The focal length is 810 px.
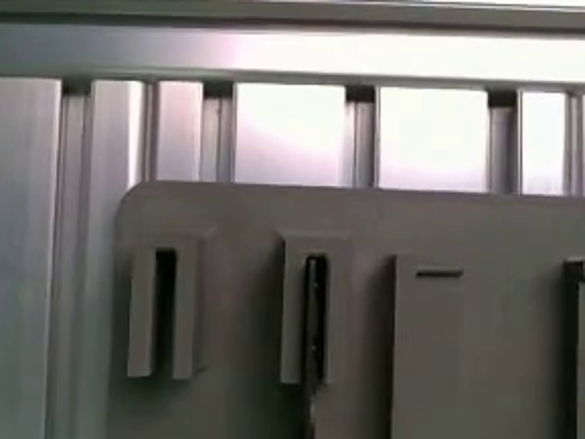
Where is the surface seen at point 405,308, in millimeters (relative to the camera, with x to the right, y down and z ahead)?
(28, 22, 203)

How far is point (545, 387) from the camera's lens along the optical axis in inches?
8.41

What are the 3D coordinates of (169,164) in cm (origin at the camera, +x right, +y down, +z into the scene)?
(-3.4, -1.5, 21.8)

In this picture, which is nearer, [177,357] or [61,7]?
[177,357]

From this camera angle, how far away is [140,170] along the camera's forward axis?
0.22m

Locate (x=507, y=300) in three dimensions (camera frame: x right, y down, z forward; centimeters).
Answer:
(5.7, 2.2, 21.5)

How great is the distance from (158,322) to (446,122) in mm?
95

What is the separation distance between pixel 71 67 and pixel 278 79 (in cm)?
5.7

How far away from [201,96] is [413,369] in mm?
93

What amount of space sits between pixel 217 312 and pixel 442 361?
5.9 cm

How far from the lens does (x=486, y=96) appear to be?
0.22 m

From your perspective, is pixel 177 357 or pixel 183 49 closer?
pixel 177 357

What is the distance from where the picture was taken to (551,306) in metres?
0.21

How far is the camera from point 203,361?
0.690 ft

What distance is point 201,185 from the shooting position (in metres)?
0.21

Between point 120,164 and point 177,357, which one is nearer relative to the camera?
point 177,357

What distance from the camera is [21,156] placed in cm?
21.6

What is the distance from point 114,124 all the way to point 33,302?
5.3 cm

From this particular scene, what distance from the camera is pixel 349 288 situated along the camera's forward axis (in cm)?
21.2

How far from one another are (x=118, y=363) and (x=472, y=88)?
0.401 ft

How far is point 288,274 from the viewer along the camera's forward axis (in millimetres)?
192
